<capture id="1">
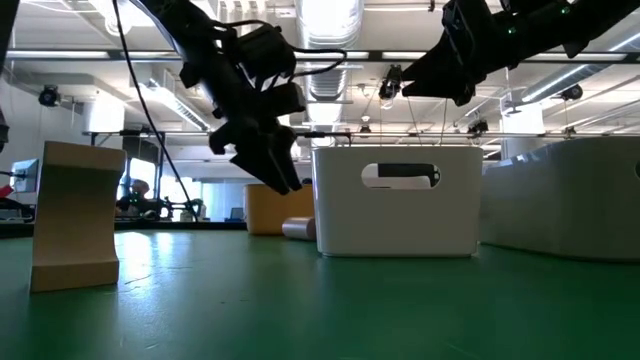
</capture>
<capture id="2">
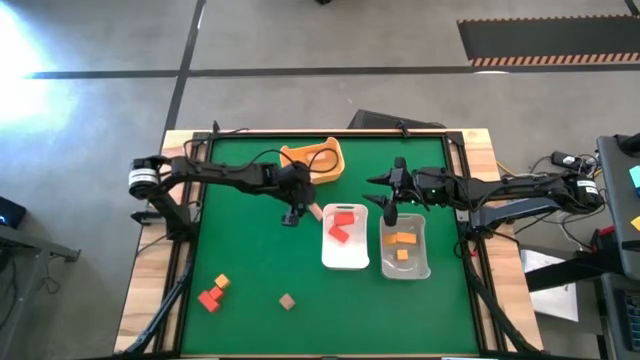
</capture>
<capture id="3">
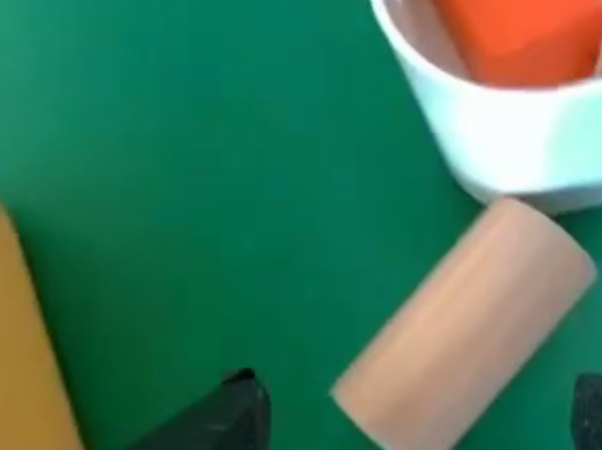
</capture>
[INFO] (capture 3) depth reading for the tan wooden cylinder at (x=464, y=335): 0.161 metres.
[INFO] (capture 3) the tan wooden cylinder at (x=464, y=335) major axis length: 0.067 metres.
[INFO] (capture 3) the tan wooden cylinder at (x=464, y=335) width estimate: 0.032 metres.
